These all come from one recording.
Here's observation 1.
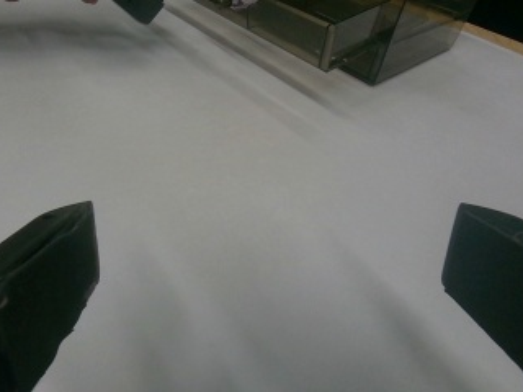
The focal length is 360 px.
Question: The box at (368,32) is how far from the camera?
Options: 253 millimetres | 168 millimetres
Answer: 253 millimetres

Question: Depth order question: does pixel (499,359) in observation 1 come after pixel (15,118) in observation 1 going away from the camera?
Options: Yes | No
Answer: No

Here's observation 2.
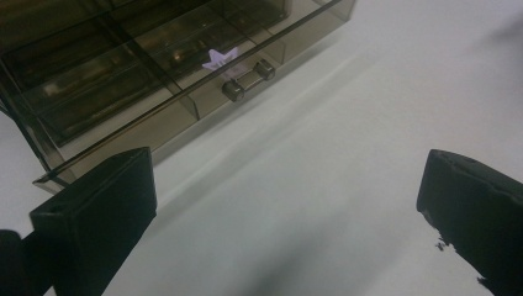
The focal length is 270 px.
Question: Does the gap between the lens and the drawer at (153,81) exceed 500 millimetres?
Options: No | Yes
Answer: No

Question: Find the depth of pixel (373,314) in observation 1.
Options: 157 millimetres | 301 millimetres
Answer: 157 millimetres

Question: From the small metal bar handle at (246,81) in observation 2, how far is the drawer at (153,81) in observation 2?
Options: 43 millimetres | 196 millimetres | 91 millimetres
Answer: 91 millimetres

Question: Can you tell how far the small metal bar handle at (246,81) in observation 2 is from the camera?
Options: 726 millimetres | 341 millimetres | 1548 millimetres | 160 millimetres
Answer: 160 millimetres

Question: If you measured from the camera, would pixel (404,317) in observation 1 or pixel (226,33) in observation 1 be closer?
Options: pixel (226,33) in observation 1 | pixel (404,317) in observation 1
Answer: pixel (404,317) in observation 1

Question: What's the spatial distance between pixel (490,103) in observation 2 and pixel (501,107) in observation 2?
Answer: 8 millimetres.

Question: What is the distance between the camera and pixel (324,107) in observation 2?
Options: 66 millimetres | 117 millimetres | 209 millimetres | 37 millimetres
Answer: 209 millimetres

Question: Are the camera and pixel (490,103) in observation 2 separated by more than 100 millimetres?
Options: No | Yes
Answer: Yes

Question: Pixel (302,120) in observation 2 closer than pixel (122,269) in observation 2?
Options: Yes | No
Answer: No

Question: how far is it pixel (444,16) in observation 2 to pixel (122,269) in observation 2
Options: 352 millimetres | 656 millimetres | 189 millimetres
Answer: 352 millimetres

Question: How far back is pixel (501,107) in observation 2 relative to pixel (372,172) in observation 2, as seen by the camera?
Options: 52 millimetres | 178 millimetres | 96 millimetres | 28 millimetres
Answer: 28 millimetres

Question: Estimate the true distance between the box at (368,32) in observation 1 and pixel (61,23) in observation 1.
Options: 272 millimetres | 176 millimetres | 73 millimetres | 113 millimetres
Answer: 272 millimetres

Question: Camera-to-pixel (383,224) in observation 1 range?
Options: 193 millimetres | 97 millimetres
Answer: 193 millimetres

